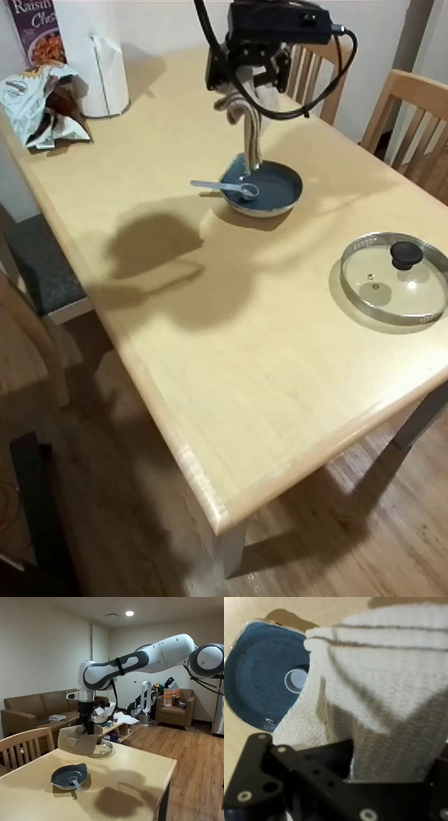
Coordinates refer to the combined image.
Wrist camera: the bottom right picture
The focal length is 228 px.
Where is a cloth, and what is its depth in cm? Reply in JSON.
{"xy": [392, 675], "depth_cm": 12.3}
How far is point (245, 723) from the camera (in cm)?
39.7
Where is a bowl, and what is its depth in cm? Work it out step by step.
Location: (262, 677)
Opposite edges: (239, 717), (289, 628)
Apparent size = √((289 − 239)² + (717 − 628)²) = 102 px
Real size ≈ 17.2 cm
Depth = focal length × real size ÷ apparent size = 228 × 17.2 ÷ 102 = 38.4 cm
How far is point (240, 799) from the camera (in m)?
0.080
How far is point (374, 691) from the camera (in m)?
0.129
